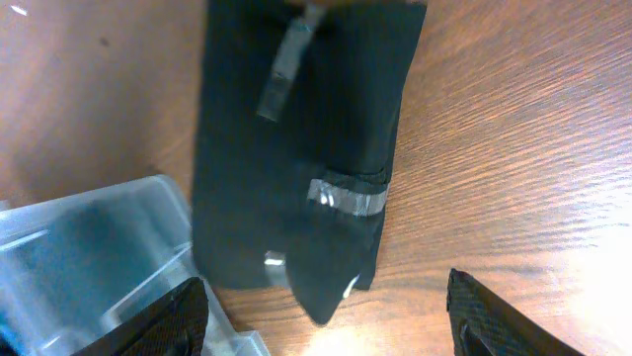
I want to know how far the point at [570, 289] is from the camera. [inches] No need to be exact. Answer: Its depth is about 7 in.
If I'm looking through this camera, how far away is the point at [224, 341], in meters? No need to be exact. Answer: Approximately 0.29 m.
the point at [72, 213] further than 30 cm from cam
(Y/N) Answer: N
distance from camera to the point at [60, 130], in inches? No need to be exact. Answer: Depth: 13 in.
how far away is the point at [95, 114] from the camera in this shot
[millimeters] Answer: About 310 mm.
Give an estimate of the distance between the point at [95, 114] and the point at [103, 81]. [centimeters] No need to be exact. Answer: Close to 4 cm.
